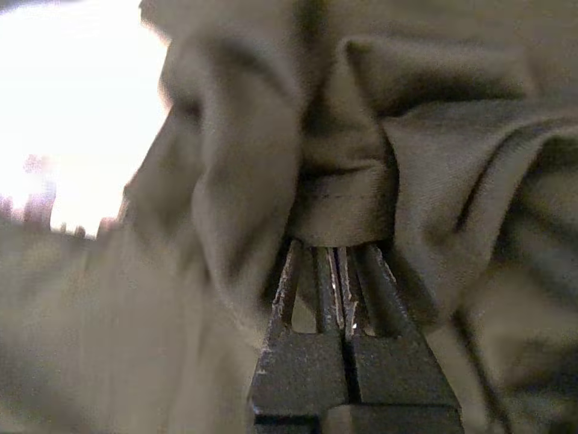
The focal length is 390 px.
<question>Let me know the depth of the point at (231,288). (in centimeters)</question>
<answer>11.7 cm</answer>
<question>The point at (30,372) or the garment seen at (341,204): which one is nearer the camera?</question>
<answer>the garment seen at (341,204)</answer>
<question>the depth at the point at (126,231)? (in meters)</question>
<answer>0.137 m</answer>
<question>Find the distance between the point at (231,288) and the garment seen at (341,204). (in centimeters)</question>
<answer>4.2 cm</answer>
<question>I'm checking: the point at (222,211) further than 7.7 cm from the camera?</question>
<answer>yes</answer>
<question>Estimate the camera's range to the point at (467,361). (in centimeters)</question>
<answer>11.5 cm</answer>
